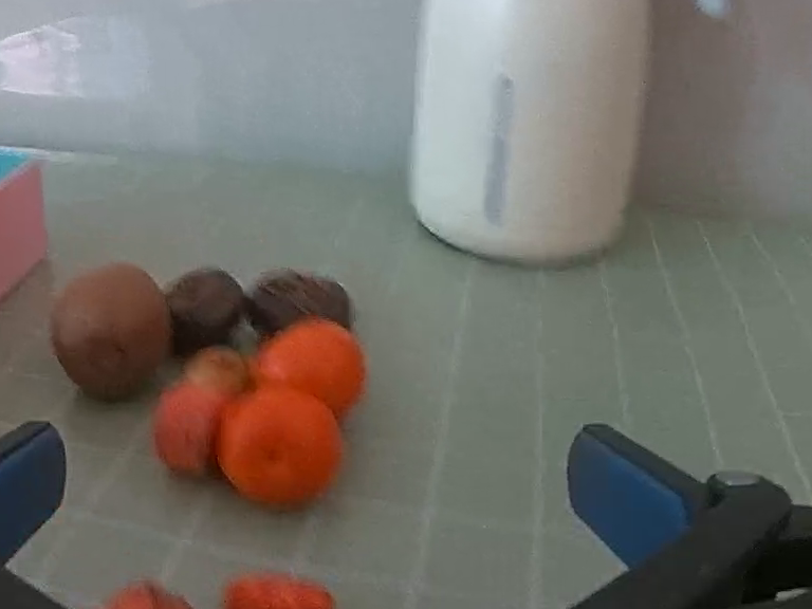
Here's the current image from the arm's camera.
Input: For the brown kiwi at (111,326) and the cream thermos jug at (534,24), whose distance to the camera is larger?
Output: the cream thermos jug
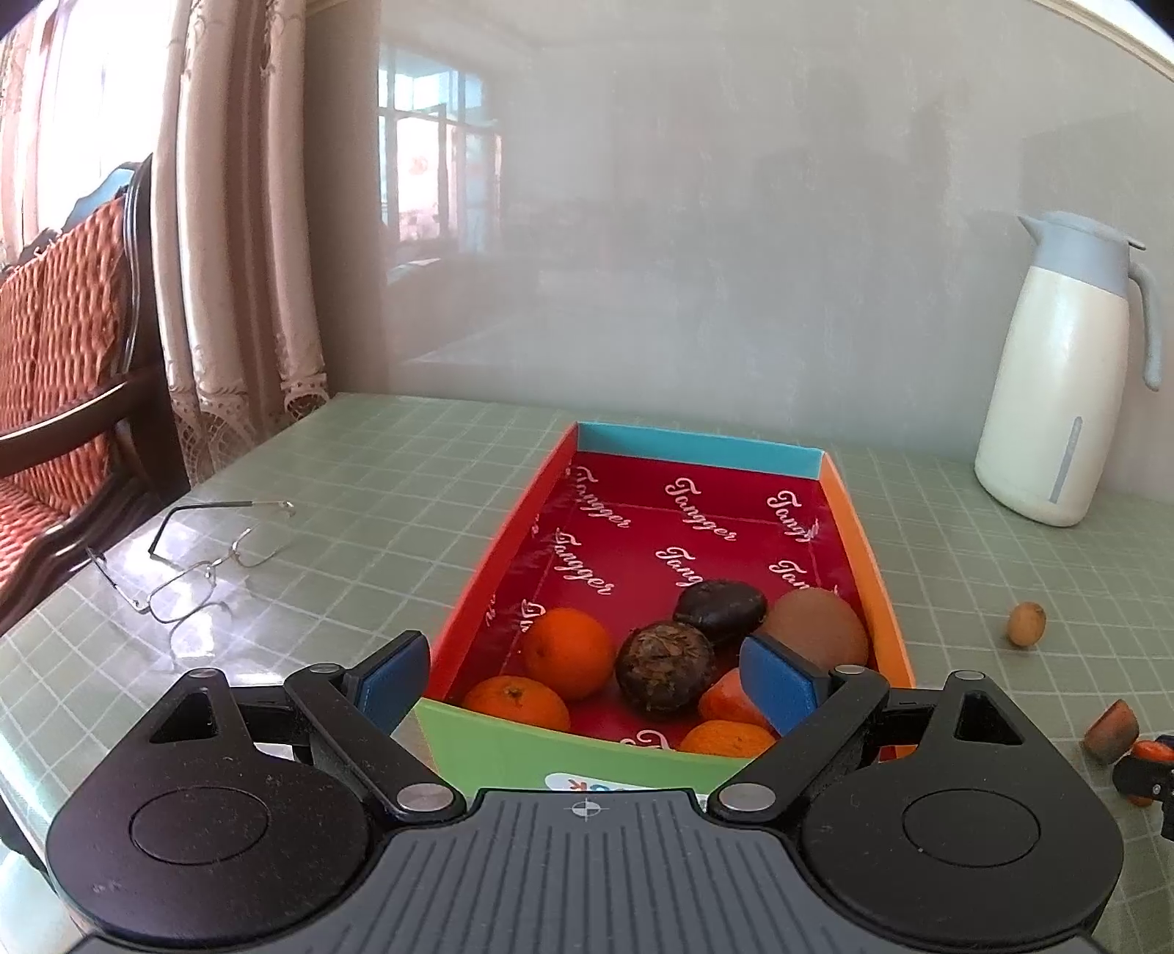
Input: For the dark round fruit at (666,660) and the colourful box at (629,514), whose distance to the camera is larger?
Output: the colourful box
